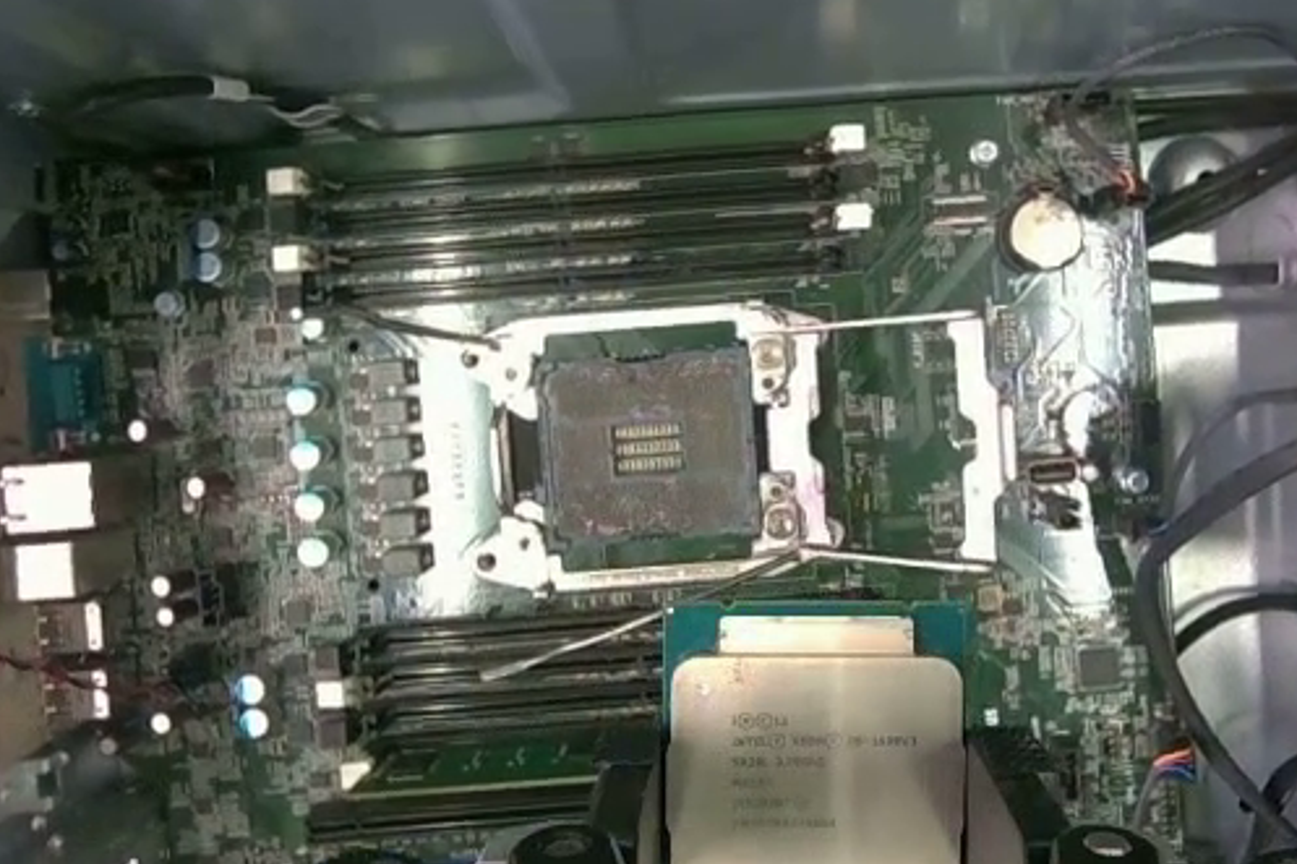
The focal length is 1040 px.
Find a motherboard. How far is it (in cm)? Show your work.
Position in the image: (424, 408)
Opposite edges: (18, 568), (1155, 479)
Span in the image = √((1155 - 18)² + (568 - 479)²) = 1140 px
Actual span ≈ 30.1 cm
Depth = focal length · actual span / span in the image = 1040 · 30.1 / 1140 = 27.5 cm
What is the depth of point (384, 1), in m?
0.194
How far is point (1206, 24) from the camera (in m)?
0.244
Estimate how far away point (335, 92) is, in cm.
25.8
